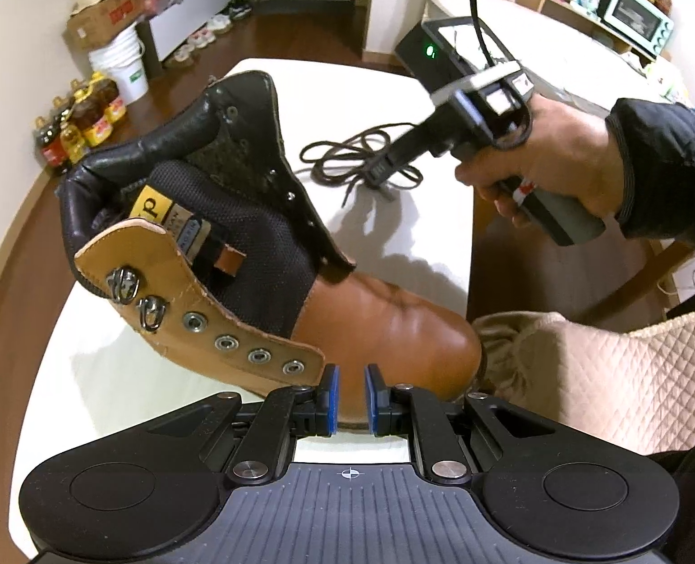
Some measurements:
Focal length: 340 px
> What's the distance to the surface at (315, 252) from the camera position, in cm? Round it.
20 cm
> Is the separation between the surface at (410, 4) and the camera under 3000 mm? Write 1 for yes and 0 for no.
1
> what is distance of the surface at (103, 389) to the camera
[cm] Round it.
23 cm
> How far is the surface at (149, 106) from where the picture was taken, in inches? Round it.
55 in
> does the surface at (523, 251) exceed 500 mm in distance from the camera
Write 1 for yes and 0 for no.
1
